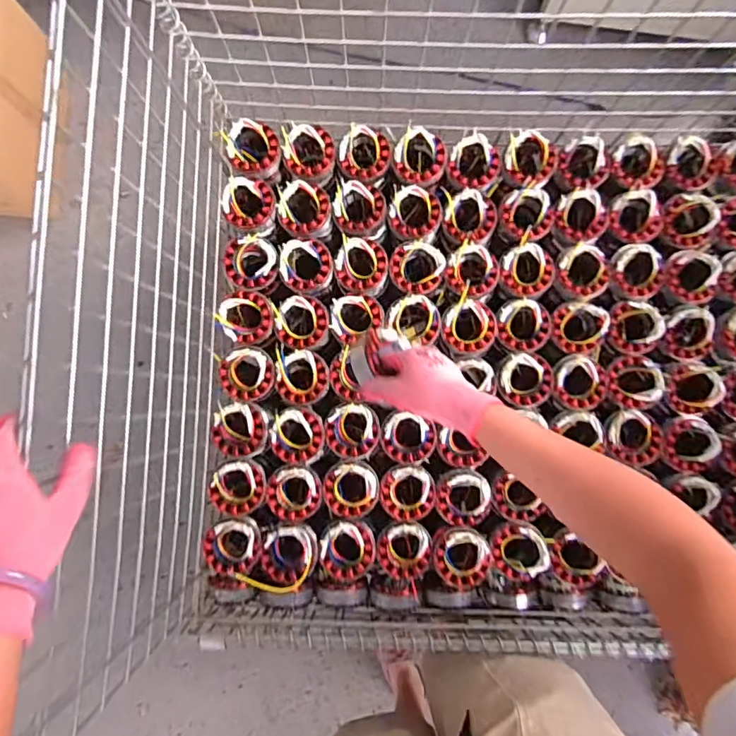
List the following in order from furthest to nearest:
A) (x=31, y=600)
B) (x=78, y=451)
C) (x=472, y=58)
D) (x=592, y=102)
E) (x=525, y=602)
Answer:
(x=525, y=602)
(x=592, y=102)
(x=472, y=58)
(x=78, y=451)
(x=31, y=600)

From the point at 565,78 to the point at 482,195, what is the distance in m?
0.191

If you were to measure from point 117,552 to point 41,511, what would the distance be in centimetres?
17.3

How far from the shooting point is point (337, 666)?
46.15 inches

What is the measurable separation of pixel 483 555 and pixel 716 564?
0.467 metres

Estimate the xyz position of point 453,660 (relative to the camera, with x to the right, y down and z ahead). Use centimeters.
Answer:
(14.1, 48.0, 84.0)

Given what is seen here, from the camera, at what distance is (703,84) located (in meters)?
0.718

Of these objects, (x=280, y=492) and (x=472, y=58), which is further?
(x=280, y=492)

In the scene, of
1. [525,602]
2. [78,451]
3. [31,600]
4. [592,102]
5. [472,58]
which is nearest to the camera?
[31,600]

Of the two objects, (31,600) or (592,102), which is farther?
(592,102)

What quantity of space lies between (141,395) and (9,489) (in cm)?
21.0

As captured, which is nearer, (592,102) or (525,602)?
(592,102)

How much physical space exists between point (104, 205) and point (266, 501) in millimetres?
496

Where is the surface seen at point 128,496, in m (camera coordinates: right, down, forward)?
(-0.258, 0.139, 0.551)

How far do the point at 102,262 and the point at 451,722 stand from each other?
73.3cm

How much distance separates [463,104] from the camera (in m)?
0.763

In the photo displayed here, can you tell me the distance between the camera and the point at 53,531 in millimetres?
388

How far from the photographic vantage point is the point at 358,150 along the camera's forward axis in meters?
0.867

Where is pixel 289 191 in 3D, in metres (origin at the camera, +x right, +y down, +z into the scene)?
(-0.125, -0.284, 0.820)

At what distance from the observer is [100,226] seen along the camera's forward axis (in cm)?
49.0

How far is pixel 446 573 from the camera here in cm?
78.0

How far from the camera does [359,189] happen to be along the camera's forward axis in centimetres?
82.2

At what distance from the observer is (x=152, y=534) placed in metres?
0.613
